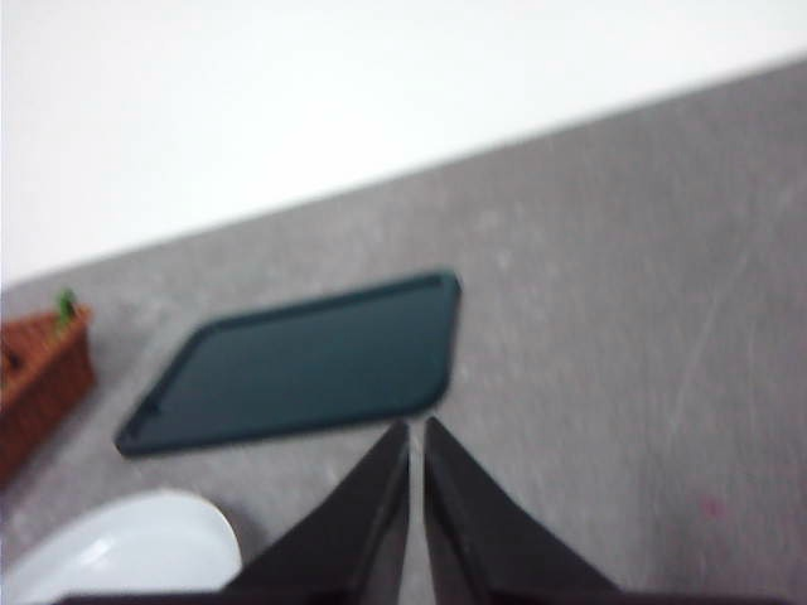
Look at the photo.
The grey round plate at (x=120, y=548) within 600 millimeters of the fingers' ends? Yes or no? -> Yes
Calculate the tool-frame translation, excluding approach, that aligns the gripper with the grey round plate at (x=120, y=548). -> Left: 178 millimeters, down: 193 millimeters
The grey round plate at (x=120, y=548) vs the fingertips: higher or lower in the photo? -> Lower
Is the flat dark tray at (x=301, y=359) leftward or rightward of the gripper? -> Left
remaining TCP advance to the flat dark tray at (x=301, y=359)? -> ~302 millimeters
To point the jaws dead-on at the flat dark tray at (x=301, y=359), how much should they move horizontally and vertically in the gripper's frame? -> Left: 89 millimeters, down: 136 millimeters
